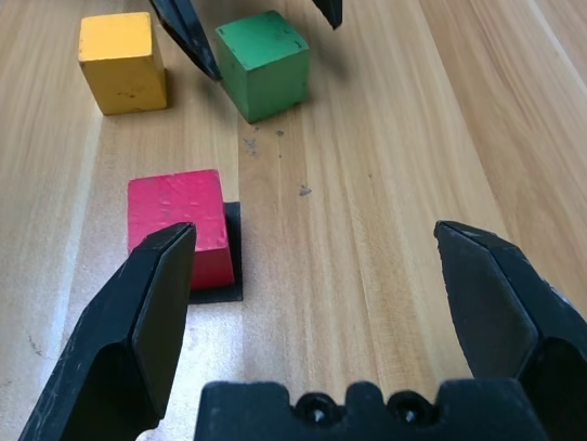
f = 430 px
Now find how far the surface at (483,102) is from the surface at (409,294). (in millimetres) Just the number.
146

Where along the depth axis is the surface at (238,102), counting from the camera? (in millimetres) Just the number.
249

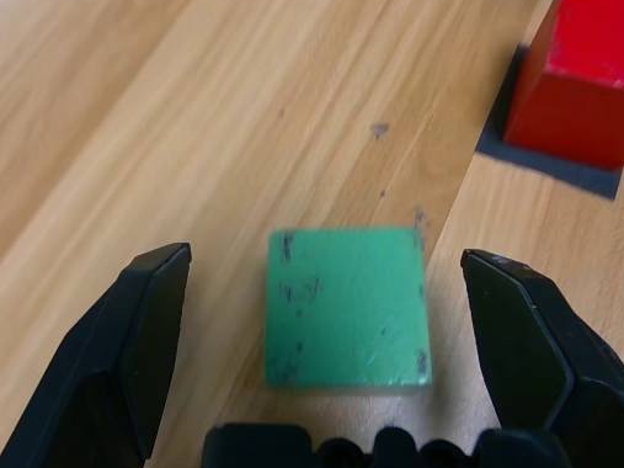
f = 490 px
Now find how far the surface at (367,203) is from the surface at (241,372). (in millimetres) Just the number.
71

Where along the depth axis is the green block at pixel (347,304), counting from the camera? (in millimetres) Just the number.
118

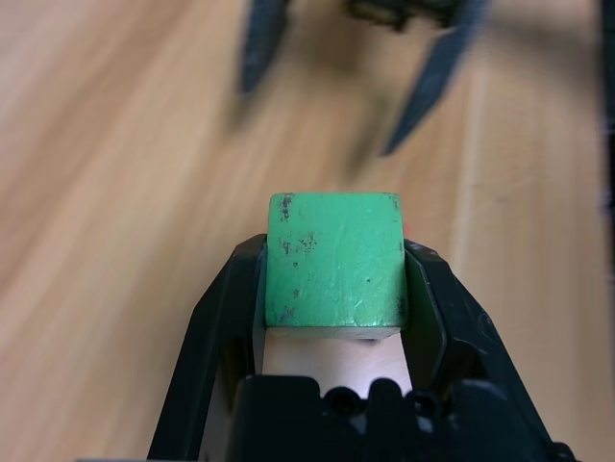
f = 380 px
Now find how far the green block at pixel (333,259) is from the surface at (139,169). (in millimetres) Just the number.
162

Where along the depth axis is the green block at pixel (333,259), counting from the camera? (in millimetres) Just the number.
108

